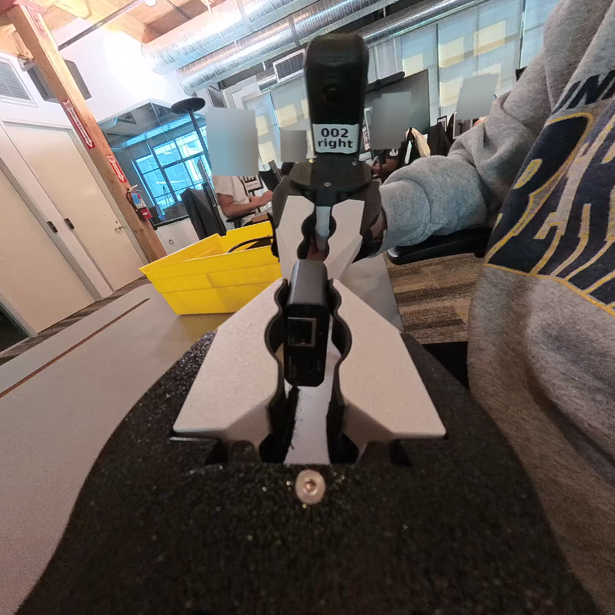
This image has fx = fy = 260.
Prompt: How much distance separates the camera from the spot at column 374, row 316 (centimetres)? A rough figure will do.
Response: 10 centimetres

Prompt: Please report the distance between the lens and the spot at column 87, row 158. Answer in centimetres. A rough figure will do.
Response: 416 centimetres

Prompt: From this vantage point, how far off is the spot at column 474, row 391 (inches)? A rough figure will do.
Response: 8 inches

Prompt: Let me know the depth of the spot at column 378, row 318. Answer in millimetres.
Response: 102 millimetres

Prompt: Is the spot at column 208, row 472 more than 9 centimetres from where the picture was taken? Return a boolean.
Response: false

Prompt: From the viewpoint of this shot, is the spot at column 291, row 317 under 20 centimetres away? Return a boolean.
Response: true

